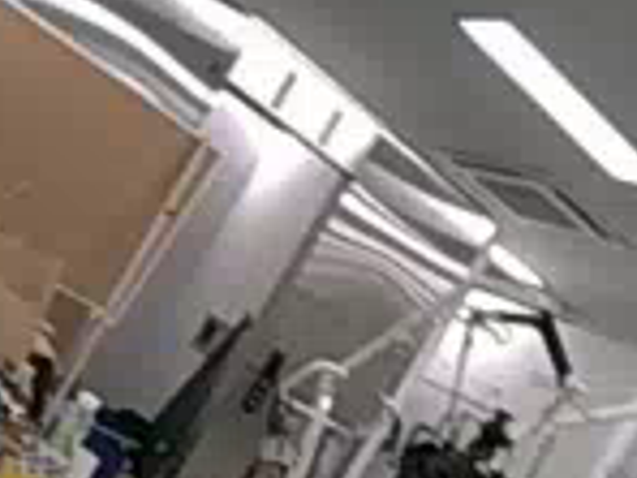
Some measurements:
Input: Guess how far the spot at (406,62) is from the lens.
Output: Roughly 4.88 m.
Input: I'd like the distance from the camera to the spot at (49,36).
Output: Roughly 3.43 m.
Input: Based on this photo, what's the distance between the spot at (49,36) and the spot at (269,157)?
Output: Roughly 2.00 m.
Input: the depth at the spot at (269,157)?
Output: Roughly 5.27 m.
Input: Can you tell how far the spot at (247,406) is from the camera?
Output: Roughly 4.95 m.
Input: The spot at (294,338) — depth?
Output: Roughly 5.06 m.
